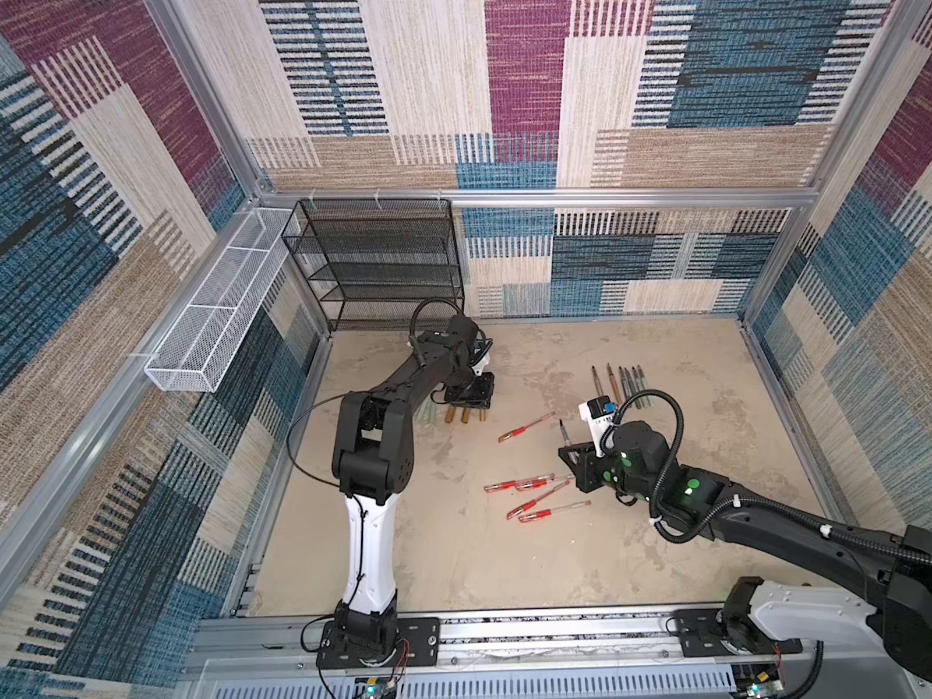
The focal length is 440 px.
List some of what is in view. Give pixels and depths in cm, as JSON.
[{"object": "white wire mesh basket", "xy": [192, 353], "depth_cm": 71.3}, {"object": "red gel pen diagonal", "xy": [529, 504], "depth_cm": 89.7}, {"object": "red gel pen", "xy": [516, 486], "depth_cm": 92.1}]
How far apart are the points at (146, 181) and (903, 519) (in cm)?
136.7
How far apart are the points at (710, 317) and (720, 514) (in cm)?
83.6
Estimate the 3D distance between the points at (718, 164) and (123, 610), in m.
1.285
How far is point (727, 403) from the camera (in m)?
1.052
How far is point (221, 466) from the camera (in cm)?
83.6
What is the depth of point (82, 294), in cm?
57.5
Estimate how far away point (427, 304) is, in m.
0.920
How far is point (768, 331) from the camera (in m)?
1.181
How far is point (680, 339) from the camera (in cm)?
118.8
